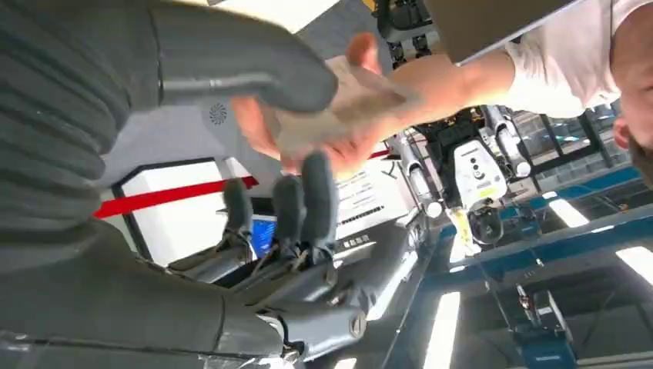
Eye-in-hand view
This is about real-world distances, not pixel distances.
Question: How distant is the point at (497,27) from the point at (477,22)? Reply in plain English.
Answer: The straight-line distance between the point at (477,22) and the point at (497,27) is 1.3 cm.

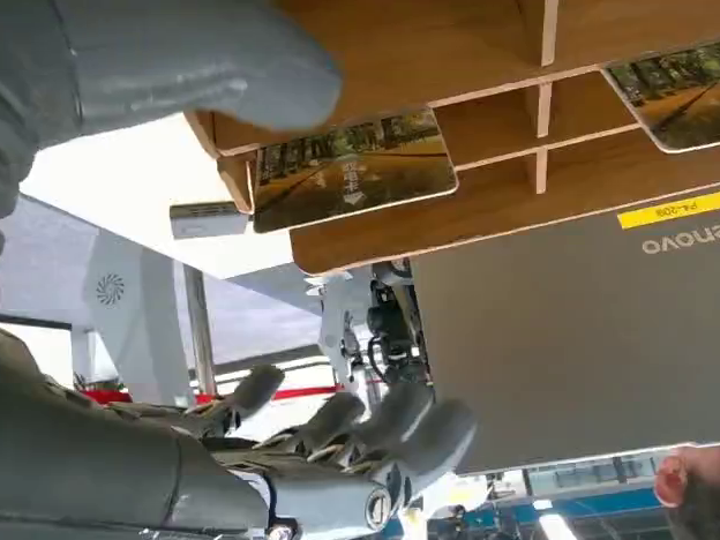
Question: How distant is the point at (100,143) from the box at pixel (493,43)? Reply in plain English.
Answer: The straight-line distance between the box at pixel (493,43) and the point at (100,143) is 29.0 cm.

